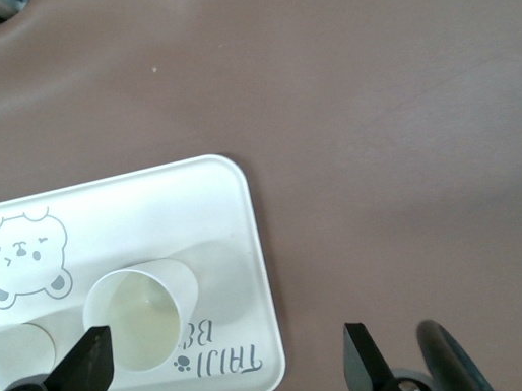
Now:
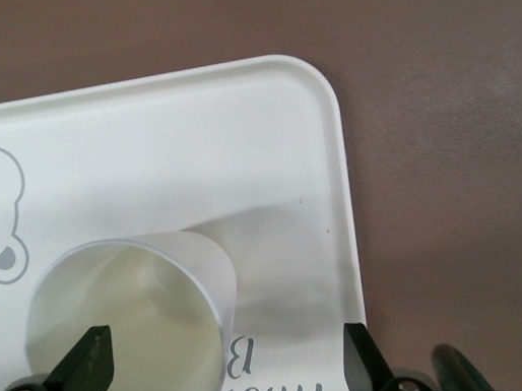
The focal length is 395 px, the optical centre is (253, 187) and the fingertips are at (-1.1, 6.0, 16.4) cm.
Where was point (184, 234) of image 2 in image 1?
[163, 260]
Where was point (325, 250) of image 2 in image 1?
[247, 264]
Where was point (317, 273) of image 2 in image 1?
[244, 278]
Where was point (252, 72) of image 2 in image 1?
[197, 164]
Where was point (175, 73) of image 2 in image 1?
[150, 168]
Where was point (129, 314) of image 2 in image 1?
[135, 310]
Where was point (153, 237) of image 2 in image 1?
[145, 265]
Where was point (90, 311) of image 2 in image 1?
[113, 312]
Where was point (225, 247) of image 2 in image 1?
[190, 266]
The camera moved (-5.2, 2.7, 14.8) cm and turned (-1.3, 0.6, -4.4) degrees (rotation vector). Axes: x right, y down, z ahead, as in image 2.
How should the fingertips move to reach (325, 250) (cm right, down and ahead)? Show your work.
Same point in image 1: (247, 264)
Lens distortion: small
With the camera's turn undone = (247, 264) rotated by (1.3, -0.6, 4.4) degrees = (237, 254)
Parallax in x = 237 - 325 = -88 px
Pixels from centre = 237 - 253 = -16 px
Depth = (focal length · move right - pixels from centre · move ahead) / parallax = (395 · (-5.2) - (-16) · 14.8) / (-88) = (-2054 - (-236.8)) / (-88) = -1817.2 / (-88) = 20.7 cm
Right of the camera = (x - centre x) · depth / focal length = (325 - 253) · 20.7 / 395 = 3.8 cm
Down from the camera = (y - centre y) · depth / focal length = (250 - 187) · 20.7 / 395 = 3.3 cm
From the fingertips = (right, down, depth) - fingertips = (3.8, 3.3, 20.7) - (-1.1, 6.0, 16.4) = (4.9, -2.7, 4.3) cm
Between the fingers? no
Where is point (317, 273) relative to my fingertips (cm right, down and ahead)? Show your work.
Same point in image 1: (244, 278)
Lens distortion: small
With the camera's turn undone = (244, 278) rotated by (1.3, -0.6, 4.4) degrees = (233, 268)
Parallax in x = 233 - 317 = -84 px
Pixels from centre = 233 - 253 = -20 px
Depth = (focal length · move right - pixels from centre · move ahead) / parallax = (395 · (-5.2) - (-20) · 14.8) / (-84) = (-2054 - (-296)) / (-84) = -1758 / (-84) = 20.9 cm
Right of the camera = (x - centre x) · depth / focal length = (317 - 253) · 20.9 / 395 = 3.4 cm
Down from the camera = (y - centre y) · depth / focal length = (273 - 187) · 20.9 / 395 = 4.6 cm
From the fingertips = (right, down, depth) - fingertips = (3.4, 4.6, 20.9) - (-1.1, 6.0, 16.4) = (4.5, -1.4, 4.5) cm
Between the fingers? no
